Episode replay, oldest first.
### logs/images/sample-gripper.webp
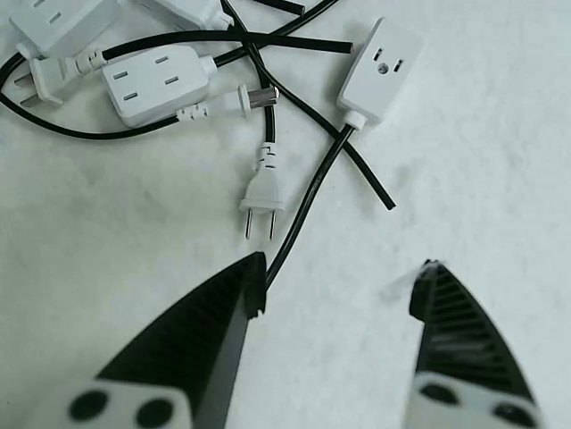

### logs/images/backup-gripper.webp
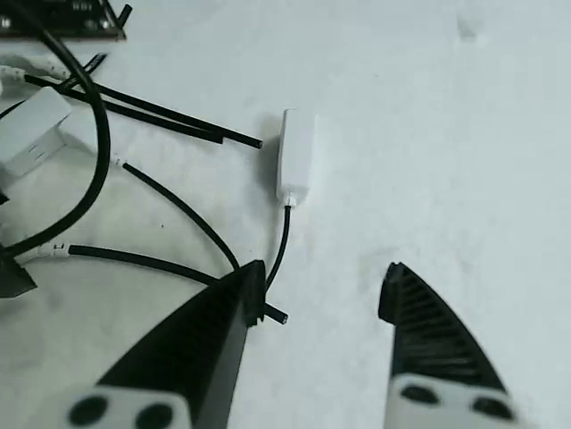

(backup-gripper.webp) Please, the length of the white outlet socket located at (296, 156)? 56 millimetres
